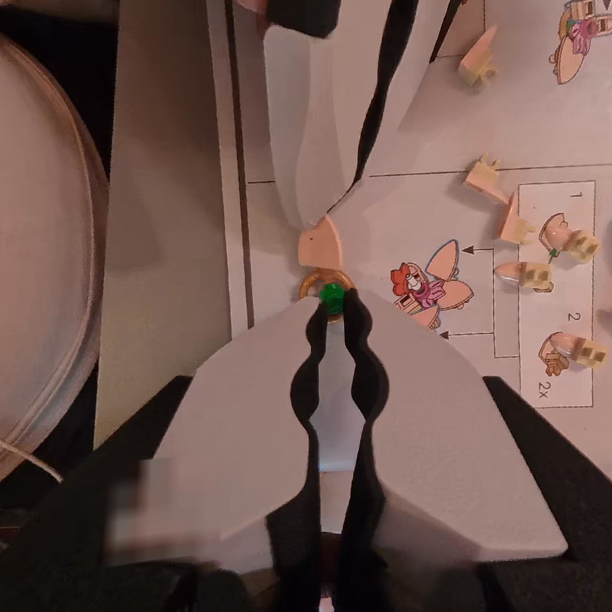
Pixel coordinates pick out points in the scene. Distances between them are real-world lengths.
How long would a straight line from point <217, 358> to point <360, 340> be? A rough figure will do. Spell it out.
three centimetres
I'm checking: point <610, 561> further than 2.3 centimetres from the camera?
yes
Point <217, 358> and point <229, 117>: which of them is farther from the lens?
point <229, 117>
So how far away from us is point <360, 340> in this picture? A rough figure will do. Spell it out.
eleven centimetres
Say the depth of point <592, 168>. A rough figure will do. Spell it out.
fourteen centimetres
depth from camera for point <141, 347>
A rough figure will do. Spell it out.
seventeen centimetres
